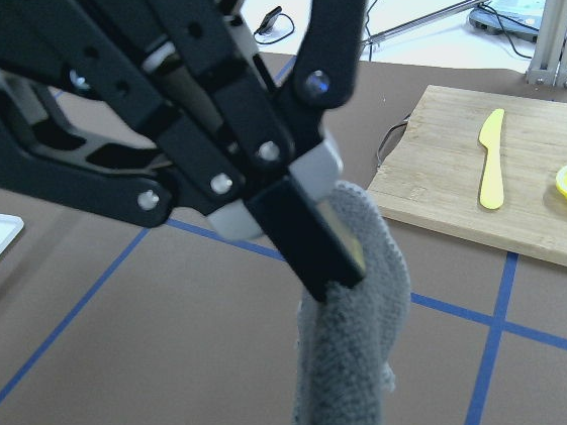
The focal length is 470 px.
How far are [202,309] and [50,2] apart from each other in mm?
400

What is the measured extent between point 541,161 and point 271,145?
478mm

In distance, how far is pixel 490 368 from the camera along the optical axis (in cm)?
38.2

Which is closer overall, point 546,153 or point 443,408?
point 443,408

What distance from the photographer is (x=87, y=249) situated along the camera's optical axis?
568 mm

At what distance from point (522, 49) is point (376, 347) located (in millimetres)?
892

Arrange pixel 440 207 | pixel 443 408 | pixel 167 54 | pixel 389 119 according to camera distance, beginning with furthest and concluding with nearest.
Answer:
pixel 389 119 > pixel 440 207 > pixel 443 408 > pixel 167 54

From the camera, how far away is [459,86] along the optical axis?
65.1cm

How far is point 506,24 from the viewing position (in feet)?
2.966

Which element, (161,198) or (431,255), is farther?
(431,255)

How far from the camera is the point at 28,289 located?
0.541 meters

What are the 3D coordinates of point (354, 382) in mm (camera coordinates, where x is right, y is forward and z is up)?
(22, 144, -52)

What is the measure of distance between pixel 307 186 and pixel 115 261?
0.463 metres

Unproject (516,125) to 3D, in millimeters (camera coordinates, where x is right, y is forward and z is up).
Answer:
(277, 556, 103)

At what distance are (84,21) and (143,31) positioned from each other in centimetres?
1.3

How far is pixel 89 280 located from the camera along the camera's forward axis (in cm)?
53.3

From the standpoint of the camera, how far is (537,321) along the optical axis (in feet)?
1.316

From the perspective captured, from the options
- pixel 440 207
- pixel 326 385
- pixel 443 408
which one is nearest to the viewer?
pixel 326 385

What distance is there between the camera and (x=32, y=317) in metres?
0.511

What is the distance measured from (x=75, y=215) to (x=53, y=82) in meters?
0.547

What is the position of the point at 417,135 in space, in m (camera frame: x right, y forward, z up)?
(0.165, 0.576, 0.095)

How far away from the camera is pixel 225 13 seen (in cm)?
11.6

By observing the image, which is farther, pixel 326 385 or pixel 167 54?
pixel 326 385
